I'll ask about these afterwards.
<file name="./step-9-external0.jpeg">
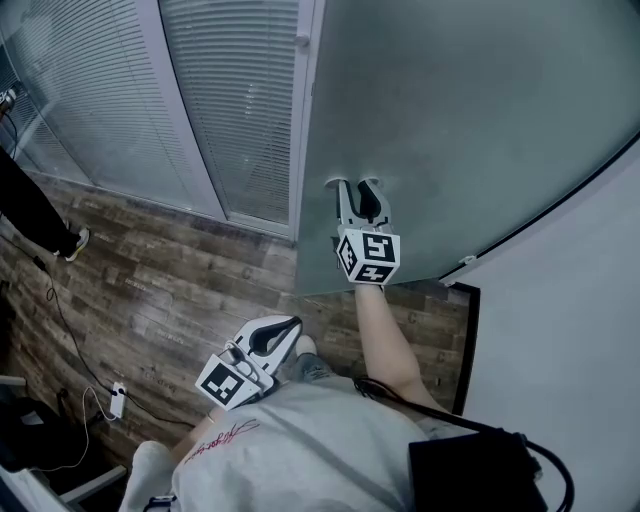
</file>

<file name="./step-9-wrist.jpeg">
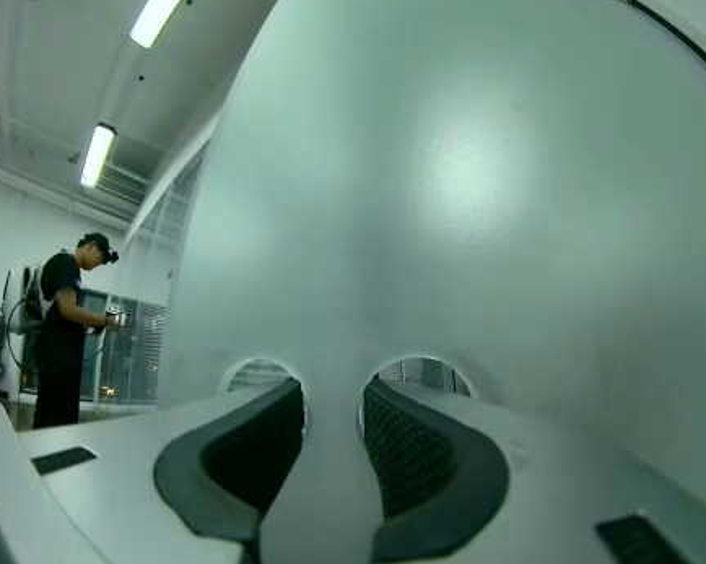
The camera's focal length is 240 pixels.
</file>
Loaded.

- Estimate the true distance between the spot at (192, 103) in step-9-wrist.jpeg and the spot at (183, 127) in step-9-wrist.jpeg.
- Somewhere around 0.4 m.
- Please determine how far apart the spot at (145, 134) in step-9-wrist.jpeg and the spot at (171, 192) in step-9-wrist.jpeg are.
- Close to 1.9 m.
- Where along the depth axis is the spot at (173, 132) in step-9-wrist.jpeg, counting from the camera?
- About 2.2 m.
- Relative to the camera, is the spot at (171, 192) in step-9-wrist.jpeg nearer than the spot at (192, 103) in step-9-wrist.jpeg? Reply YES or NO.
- YES
